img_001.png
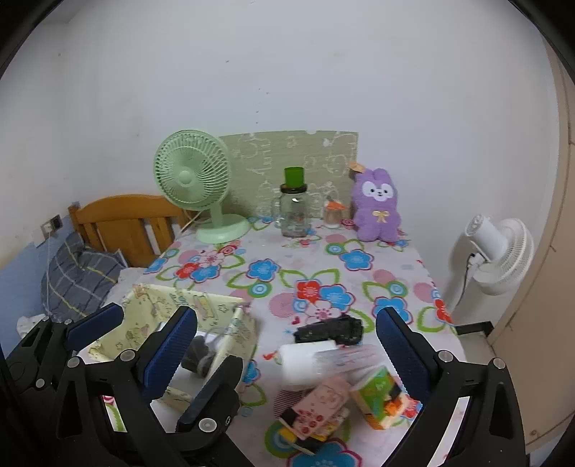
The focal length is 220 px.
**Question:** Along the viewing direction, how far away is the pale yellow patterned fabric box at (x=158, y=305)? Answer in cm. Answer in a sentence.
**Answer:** Along the camera's viewing axis, the pale yellow patterned fabric box at (x=158, y=305) is 32.5 cm out.

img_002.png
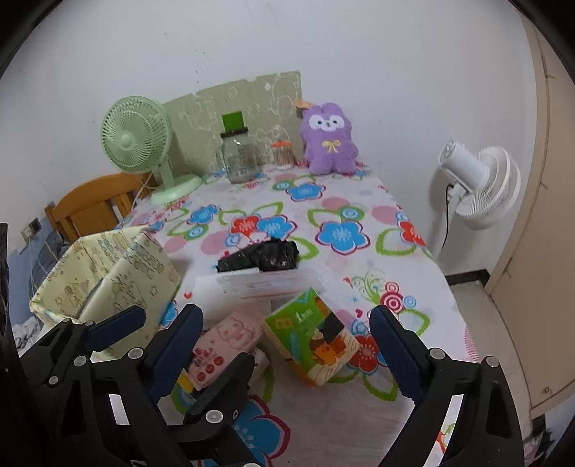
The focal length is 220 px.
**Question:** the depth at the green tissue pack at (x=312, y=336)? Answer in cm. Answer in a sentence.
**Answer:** The range from the camera to the green tissue pack at (x=312, y=336) is 16.7 cm.

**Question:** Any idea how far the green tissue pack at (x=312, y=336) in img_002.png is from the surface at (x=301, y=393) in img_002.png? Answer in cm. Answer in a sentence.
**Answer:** The surface at (x=301, y=393) in img_002.png lies at a distance from the green tissue pack at (x=312, y=336) in img_002.png of about 5.6 cm.

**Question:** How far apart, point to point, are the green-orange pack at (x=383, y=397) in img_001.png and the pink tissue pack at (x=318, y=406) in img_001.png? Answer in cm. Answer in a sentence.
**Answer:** As the crow flies, the green-orange pack at (x=383, y=397) in img_001.png to the pink tissue pack at (x=318, y=406) in img_001.png is 7.8 cm.

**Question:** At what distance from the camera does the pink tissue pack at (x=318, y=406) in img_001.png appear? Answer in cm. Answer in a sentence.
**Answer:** The scene depth at the pink tissue pack at (x=318, y=406) in img_001.png is 20.7 cm.

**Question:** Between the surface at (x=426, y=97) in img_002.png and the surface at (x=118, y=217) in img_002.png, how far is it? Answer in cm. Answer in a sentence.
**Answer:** The Euclidean distance from the surface at (x=118, y=217) in img_002.png to the surface at (x=426, y=97) in img_002.png measures 129.9 cm.

